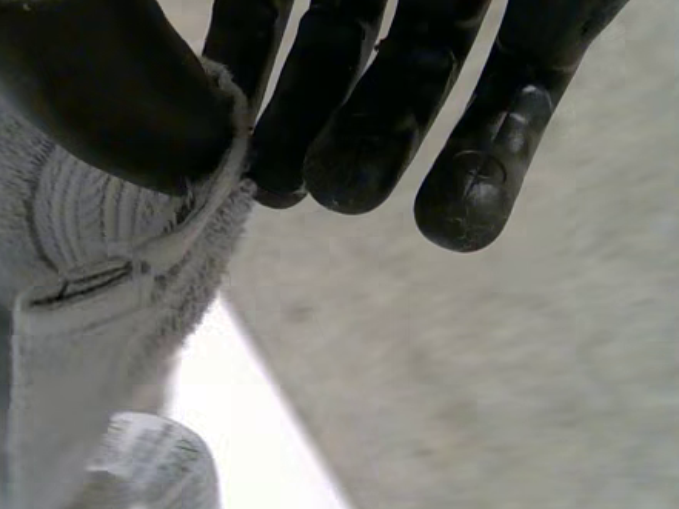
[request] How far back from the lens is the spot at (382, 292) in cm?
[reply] 66.8 cm
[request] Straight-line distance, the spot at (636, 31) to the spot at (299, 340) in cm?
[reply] 46.0 cm
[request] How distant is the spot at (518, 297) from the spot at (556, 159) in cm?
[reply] 14.2 cm
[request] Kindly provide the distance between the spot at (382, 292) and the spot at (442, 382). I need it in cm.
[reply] 11.2 cm
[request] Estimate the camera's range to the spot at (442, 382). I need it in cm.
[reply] 64.9 cm
